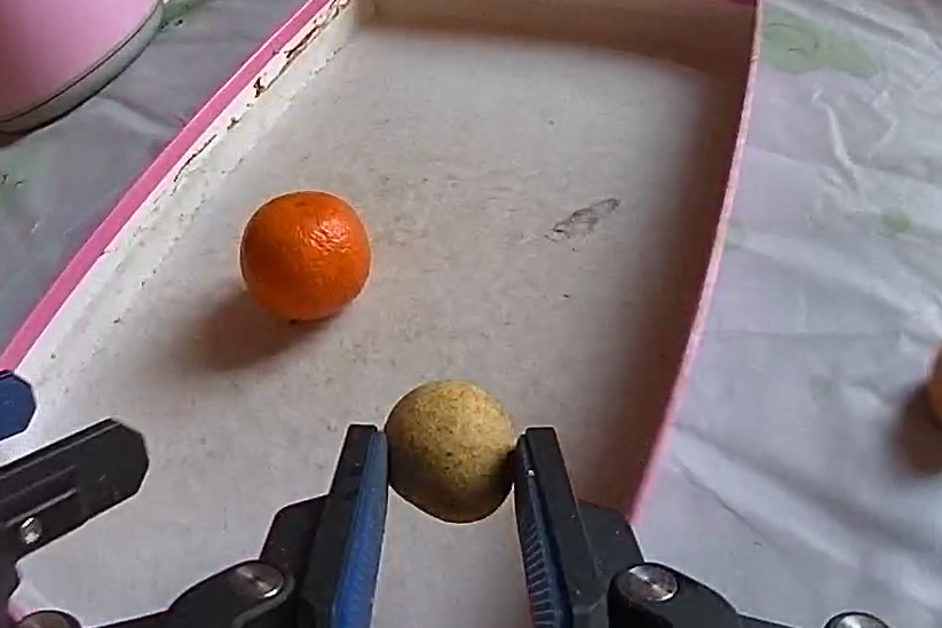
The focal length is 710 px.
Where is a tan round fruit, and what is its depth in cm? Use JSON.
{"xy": [449, 431], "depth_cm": 11.8}
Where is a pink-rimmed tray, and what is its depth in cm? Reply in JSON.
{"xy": [531, 132], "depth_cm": 25.6}
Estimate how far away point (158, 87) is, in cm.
35.3
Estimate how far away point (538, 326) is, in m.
0.202
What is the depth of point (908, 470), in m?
0.152
